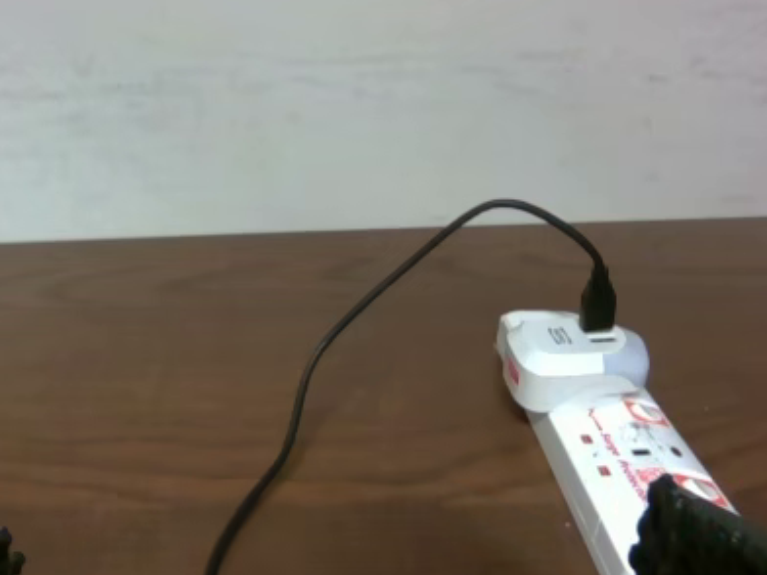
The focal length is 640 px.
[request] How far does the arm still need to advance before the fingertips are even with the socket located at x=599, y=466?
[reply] Still 17.6 cm.
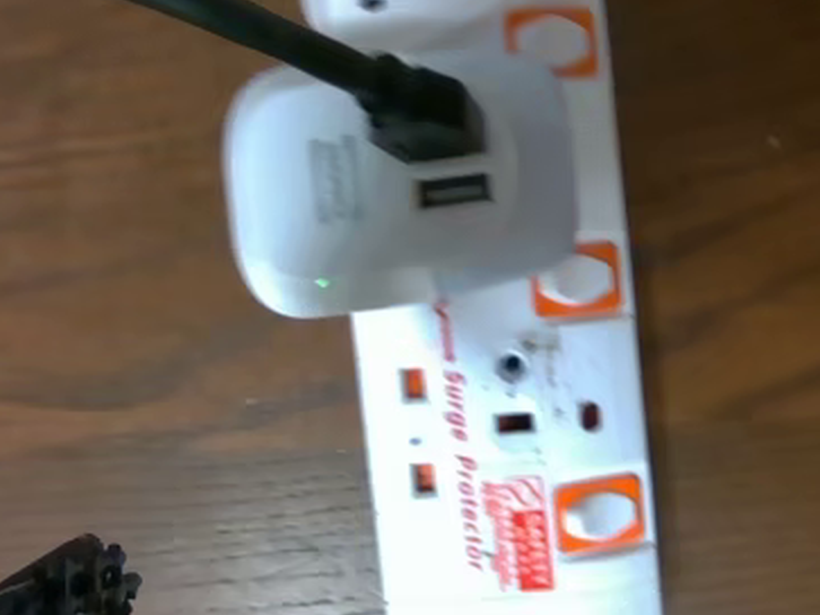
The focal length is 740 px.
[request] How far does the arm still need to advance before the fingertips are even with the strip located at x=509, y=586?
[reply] Still 5.4 cm.
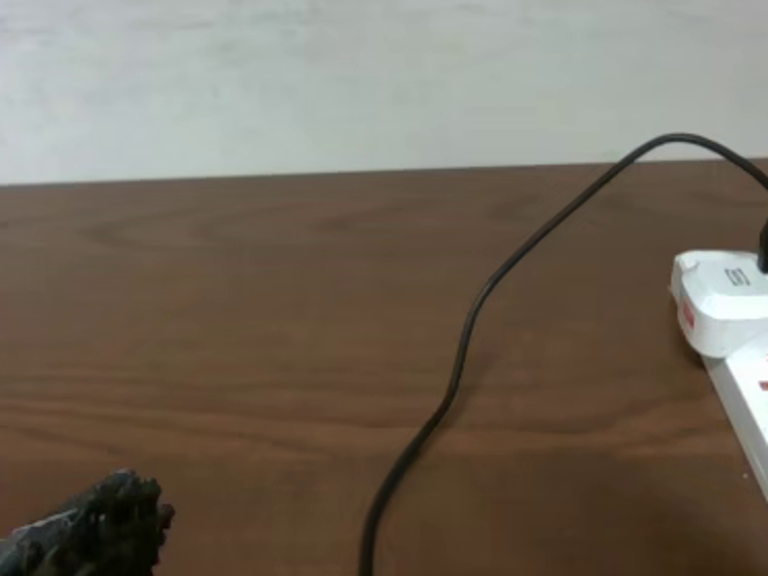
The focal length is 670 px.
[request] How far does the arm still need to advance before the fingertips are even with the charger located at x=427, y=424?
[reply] Still 20.3 cm.
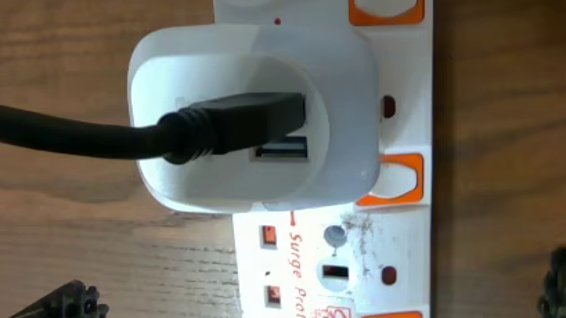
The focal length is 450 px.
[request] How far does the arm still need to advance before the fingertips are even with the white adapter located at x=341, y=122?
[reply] Still 2.2 cm.
